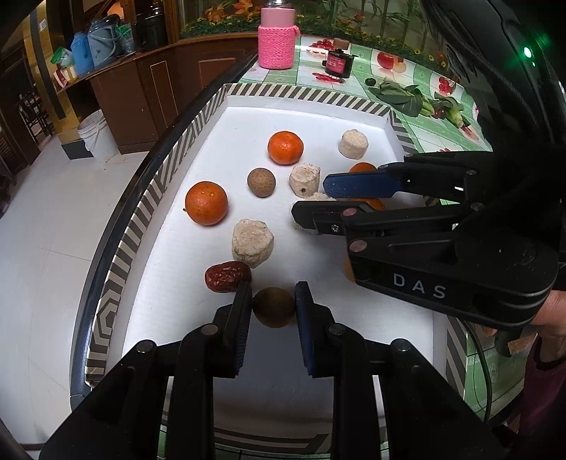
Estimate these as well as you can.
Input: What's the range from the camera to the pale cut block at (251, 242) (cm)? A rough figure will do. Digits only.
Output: 14
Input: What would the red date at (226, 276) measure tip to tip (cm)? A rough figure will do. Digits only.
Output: 3
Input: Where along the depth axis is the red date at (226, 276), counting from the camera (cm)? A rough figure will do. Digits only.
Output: 13
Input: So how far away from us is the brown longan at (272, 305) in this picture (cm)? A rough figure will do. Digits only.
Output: 11
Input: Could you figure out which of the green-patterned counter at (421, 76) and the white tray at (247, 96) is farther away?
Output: green-patterned counter
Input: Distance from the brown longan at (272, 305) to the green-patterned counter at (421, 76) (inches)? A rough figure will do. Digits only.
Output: 28
